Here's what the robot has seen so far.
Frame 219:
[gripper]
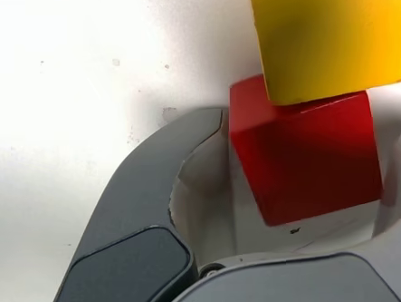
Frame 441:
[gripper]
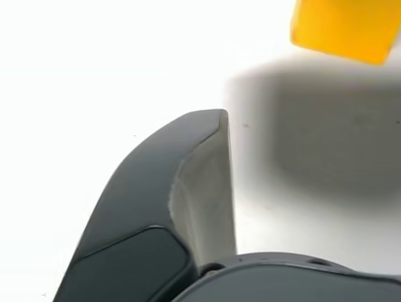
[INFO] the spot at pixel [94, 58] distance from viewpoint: 20.9 cm.
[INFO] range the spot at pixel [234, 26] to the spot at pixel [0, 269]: 30.5 cm.
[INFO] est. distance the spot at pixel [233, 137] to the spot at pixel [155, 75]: 5.9 cm.
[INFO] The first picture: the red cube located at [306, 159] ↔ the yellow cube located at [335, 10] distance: 4.3 cm.
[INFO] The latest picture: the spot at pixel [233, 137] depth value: 21.5 cm.
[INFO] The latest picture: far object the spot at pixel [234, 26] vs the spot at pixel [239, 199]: The spot at pixel [239, 199].
